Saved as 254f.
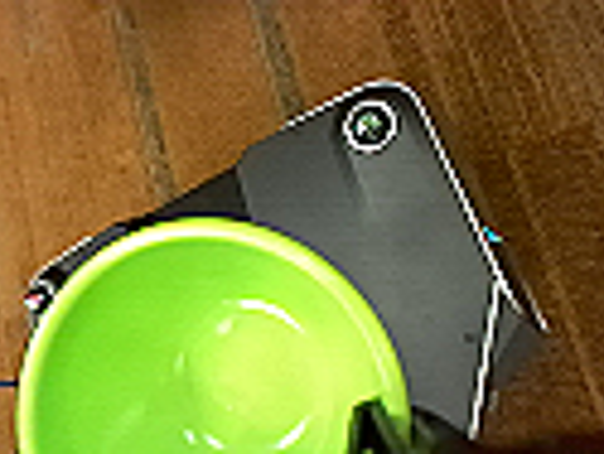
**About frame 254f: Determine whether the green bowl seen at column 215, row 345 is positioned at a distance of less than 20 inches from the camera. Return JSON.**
{"result": true}

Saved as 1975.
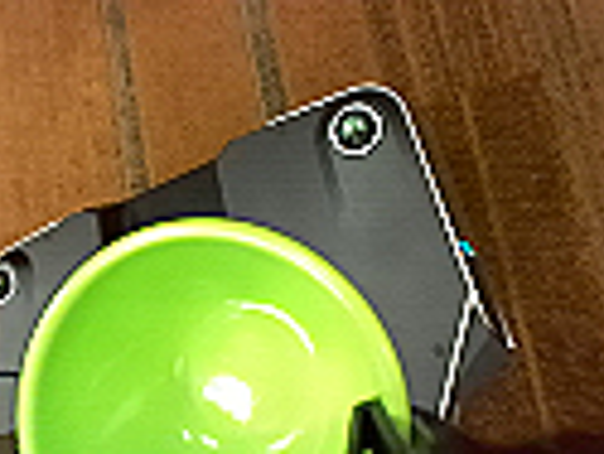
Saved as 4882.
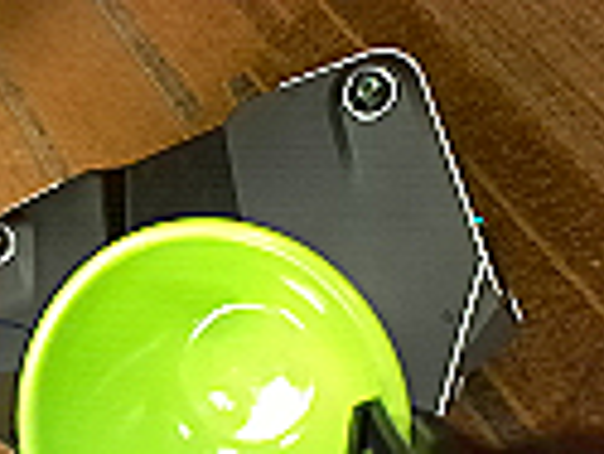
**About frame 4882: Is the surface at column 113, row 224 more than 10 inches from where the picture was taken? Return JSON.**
{"result": true}

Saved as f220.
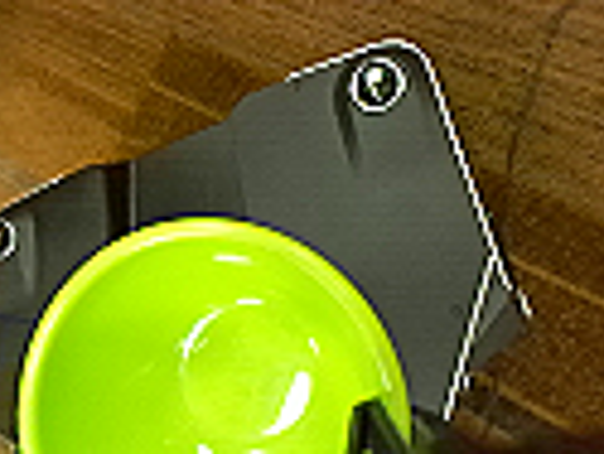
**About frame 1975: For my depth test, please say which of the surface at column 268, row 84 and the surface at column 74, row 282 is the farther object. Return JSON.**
{"result": "surface at column 268, row 84"}

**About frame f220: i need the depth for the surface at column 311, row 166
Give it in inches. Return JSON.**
{"result_in": 17.7}

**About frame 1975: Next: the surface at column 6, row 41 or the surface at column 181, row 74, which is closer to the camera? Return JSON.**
{"result": "surface at column 181, row 74"}

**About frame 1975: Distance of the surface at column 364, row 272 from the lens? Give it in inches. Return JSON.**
{"result_in": 16.7}

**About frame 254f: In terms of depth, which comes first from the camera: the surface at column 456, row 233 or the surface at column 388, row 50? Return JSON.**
{"result": "surface at column 456, row 233"}

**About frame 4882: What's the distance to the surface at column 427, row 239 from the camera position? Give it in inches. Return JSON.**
{"result_in": 15.6}

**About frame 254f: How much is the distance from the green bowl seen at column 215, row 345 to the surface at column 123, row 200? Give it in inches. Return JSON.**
{"result_in": 34.6}

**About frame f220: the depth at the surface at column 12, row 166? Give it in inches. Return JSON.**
{"result_in": 39.4}

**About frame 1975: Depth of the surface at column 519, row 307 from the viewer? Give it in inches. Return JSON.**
{"result_in": 24.2}

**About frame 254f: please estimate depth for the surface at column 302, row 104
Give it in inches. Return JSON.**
{"result_in": 31.0}

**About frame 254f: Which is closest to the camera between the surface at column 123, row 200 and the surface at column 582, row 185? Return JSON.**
{"result": "surface at column 582, row 185"}

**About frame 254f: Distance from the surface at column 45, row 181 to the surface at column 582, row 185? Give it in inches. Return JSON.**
{"result_in": 43.6}

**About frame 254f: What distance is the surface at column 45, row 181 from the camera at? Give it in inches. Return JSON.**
{"result_in": 42.0}

